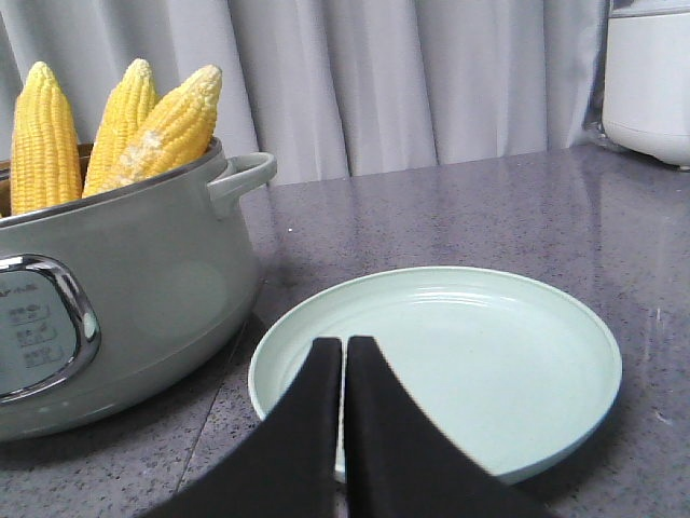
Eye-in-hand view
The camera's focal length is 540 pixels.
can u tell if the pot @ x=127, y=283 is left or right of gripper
left
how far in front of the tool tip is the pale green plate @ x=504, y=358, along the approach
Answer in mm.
about 165 mm
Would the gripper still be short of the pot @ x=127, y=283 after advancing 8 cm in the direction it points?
yes
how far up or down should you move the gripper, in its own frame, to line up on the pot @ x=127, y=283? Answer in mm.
down: 52 mm
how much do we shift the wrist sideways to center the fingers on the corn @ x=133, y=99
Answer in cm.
left: 16.4 cm
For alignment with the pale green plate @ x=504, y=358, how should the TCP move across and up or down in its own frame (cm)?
right: 9.4 cm, then down: 10.4 cm
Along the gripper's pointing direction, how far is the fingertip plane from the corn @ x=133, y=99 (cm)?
about 34.0 cm
